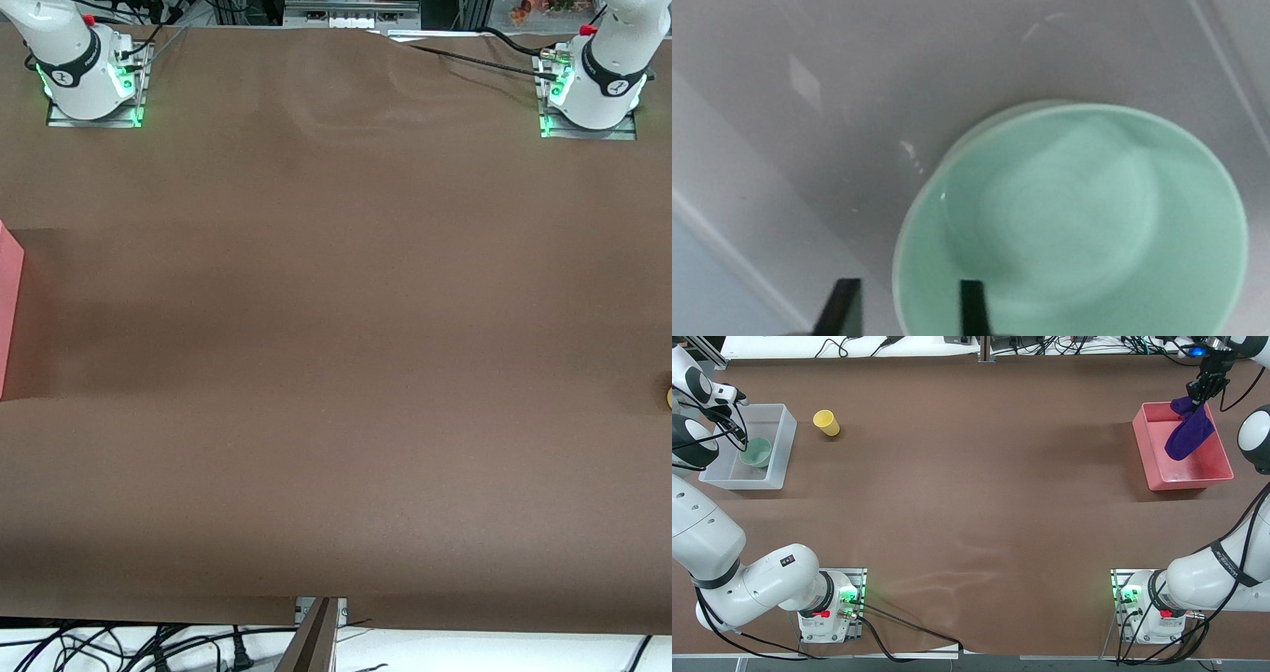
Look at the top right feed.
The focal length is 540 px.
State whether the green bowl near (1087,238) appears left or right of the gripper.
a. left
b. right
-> b.
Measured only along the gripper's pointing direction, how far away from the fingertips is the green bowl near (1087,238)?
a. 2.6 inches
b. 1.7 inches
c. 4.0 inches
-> a.
